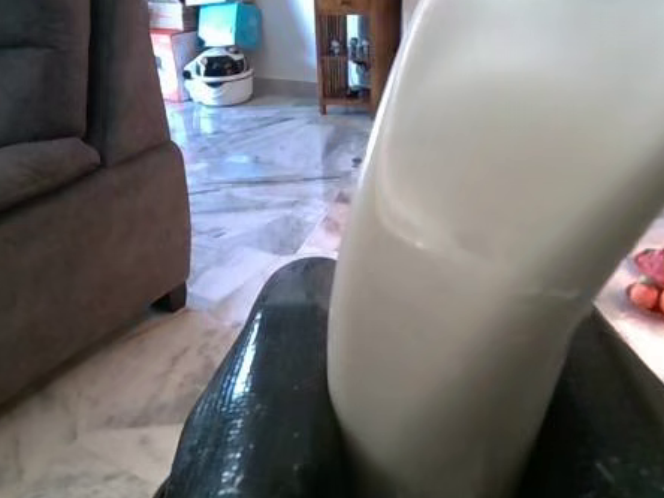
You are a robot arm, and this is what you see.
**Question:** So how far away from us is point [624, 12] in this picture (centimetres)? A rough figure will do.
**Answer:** About 6 centimetres from the camera.

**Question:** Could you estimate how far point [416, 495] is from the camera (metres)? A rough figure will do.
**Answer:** It's 0.06 metres away.

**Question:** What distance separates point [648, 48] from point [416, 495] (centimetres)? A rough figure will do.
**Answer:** approx 5 centimetres

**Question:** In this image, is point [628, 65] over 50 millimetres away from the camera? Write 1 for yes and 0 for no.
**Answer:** 1

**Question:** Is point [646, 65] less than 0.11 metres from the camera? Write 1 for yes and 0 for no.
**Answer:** 1

